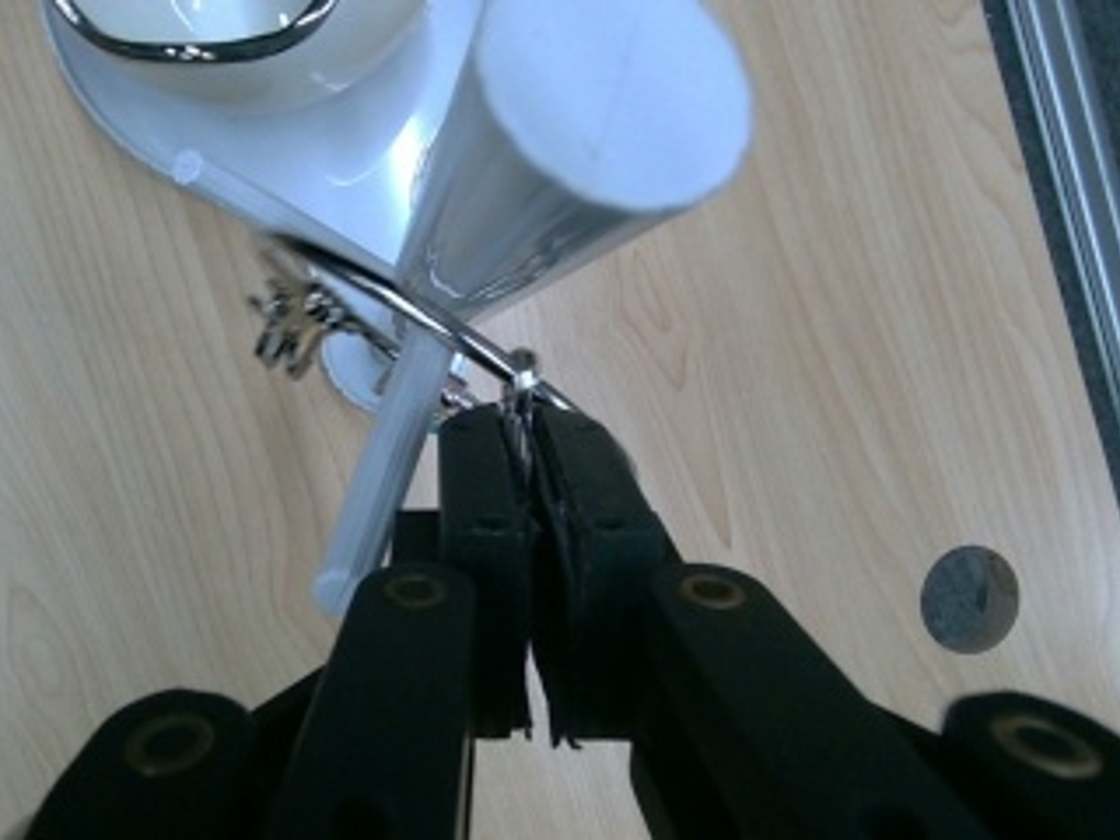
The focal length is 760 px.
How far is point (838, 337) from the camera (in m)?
0.33
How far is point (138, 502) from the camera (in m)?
0.29
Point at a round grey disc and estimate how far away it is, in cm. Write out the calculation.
Position in the image: (971, 593)
Edge pixels: (969, 547), (969, 652)
Size in pixels = 652 - 547 = 105 px
True size ≈ 4.8 cm
Depth = focal length * true size / size in pixels = 760 * 4.8 / 105 = 34.7 cm
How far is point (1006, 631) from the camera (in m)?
0.35
